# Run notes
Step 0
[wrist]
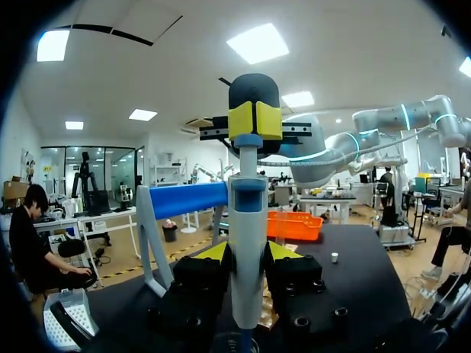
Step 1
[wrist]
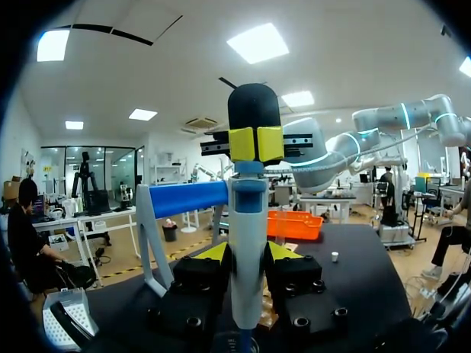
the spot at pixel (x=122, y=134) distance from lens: 4.29 m.
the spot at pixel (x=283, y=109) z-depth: 3.57 m.
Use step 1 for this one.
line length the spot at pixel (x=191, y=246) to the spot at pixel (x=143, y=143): 4.00 m.
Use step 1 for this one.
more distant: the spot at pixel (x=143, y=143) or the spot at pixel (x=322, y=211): The spot at pixel (x=143, y=143).
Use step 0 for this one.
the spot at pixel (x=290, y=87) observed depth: 2.52 m.
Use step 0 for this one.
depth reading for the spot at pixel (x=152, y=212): 0.28 m.
